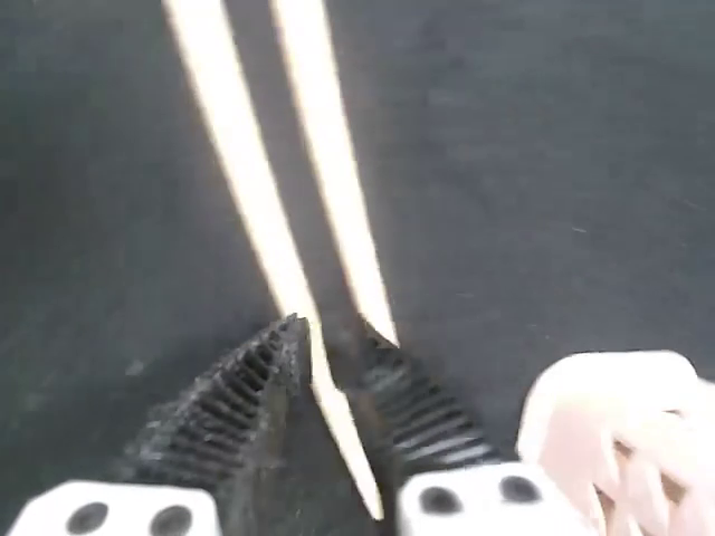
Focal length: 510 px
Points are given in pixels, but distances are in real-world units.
Measure the straight-line distance from the spot at (221, 61) to the spot at (371, 404). No need to be exact. Answer: ~80 mm
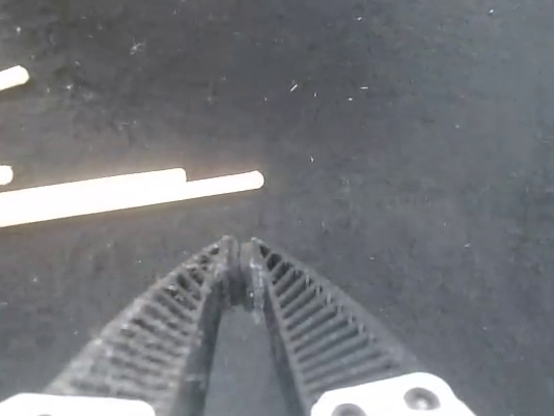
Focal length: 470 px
Measure the straight-line distance from the spot at (292, 370) to the spot at (181, 335). No need to be exact. Answer: ~23 mm
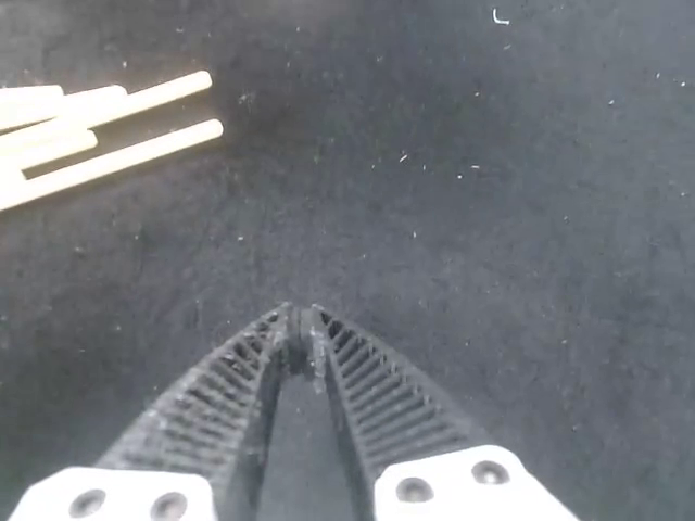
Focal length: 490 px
Measure the straight-line distance from the spot at (586, 188) to the spot at (659, 491). No need to be exact. Answer: ~104 mm
